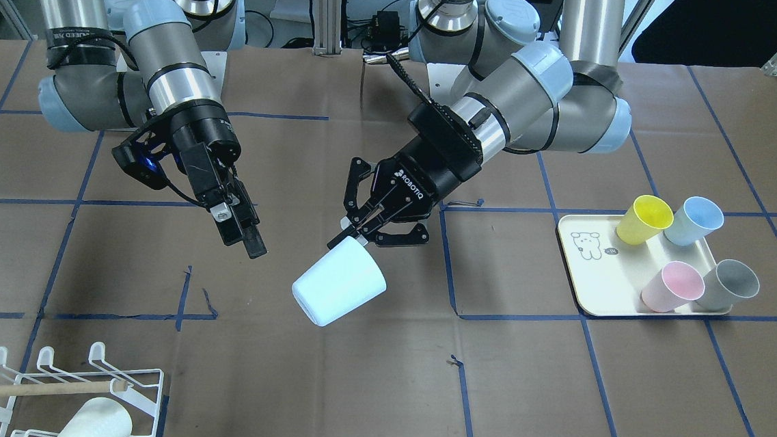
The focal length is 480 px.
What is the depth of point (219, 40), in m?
0.95
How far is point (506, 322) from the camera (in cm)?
86.5
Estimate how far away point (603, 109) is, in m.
0.62
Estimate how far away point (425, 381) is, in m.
0.80
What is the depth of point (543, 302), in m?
0.89
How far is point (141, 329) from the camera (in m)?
0.83
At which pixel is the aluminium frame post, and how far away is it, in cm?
(326, 10), 109.2 cm
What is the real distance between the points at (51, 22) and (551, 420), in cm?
92.3
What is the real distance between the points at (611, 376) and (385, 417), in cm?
40.1
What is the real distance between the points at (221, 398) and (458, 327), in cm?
42.2
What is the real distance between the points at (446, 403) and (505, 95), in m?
0.51
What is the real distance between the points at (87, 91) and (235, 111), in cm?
47.4
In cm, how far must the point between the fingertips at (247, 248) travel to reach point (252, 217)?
6.2
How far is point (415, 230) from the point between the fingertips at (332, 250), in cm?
9.6
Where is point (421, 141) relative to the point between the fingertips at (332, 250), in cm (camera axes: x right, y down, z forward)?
9.9, -11.9, -1.9
